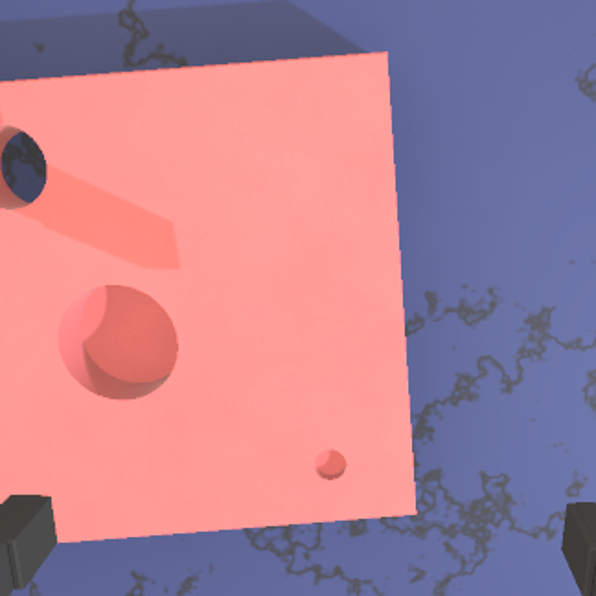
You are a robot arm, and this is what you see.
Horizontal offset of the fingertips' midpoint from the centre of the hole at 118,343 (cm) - 5.9 centimetres
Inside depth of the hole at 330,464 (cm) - 0.4 centimetres
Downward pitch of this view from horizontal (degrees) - 79 deg
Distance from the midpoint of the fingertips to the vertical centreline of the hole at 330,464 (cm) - 1.6 centimetres
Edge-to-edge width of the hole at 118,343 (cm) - 3.2 centimetres
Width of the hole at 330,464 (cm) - 0.9 centimetres
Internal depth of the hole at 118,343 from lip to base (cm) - 1.6 centimetres
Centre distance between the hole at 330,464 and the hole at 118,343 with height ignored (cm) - 6.7 centimetres
